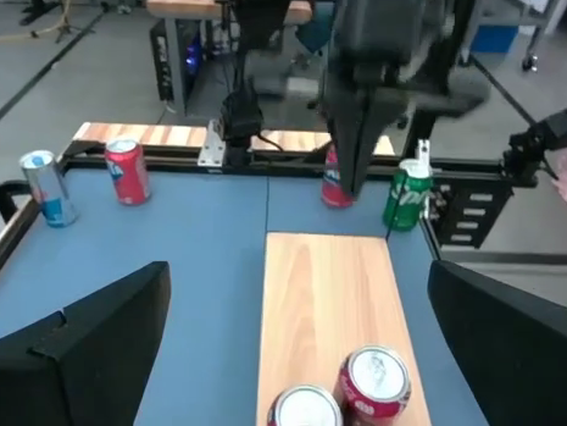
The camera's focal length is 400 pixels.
Does hugging the right side of the frame give less or more clearance from the green can at (x=412, y=181) than hugging the left side? Answer: less
Which way would you flick the green can at (x=412, y=181), right or left from the camera's view, to widen its gap to the red can at (x=126, y=161)? Answer: right
Suppose the picture is reflected across a vertical line. Would the Coke can at (x=374, y=382) then sit to the left or right of the red can at (x=126, y=161)? Answer: left
If you pan a magnifier downward starting at the photo's top edge, which of the red can at (x=126, y=161) or the Coke can at (x=374, y=382) does it pass over first? Answer: the red can
